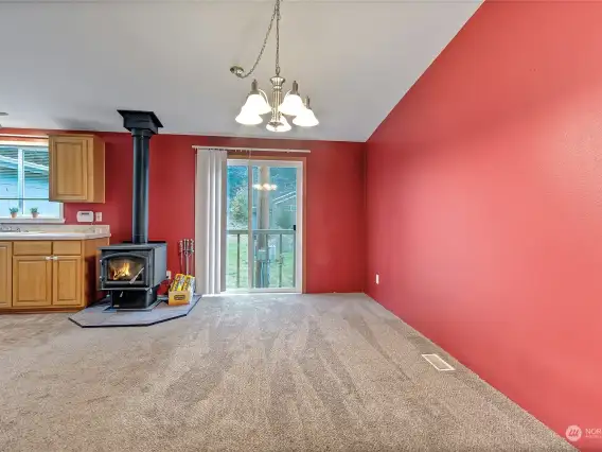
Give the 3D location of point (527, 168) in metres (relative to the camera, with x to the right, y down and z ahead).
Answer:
(1.30, -0.33, 1.65)

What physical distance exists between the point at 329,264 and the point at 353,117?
221cm

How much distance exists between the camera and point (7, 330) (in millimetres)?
2955

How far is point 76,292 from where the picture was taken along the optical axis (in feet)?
11.7

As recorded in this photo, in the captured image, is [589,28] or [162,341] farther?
[162,341]

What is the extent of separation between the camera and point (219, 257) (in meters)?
4.32

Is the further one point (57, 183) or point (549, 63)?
point (57, 183)

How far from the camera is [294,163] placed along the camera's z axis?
4.60m

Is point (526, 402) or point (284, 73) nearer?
point (526, 402)

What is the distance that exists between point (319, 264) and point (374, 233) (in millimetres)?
1003

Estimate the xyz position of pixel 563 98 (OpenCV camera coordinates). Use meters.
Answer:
(1.32, -0.64, 1.45)

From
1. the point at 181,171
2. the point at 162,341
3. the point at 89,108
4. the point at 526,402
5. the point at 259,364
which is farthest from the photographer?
the point at 181,171

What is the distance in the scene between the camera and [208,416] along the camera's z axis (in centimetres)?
163

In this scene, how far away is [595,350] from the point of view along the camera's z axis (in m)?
1.30

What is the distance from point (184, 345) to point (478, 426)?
2244 mm

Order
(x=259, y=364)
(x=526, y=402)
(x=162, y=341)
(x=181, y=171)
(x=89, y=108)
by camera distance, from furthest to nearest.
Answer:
1. (x=181, y=171)
2. (x=89, y=108)
3. (x=162, y=341)
4. (x=259, y=364)
5. (x=526, y=402)

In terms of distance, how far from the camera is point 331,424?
156 centimetres

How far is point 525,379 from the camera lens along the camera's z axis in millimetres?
1666

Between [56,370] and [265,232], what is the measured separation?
2.94 meters

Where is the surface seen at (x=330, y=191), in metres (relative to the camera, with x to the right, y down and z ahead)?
(0.47, -0.55, 4.61)

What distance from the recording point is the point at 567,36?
142 centimetres

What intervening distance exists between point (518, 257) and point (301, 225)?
315 cm

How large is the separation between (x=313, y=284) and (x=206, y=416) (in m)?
3.04
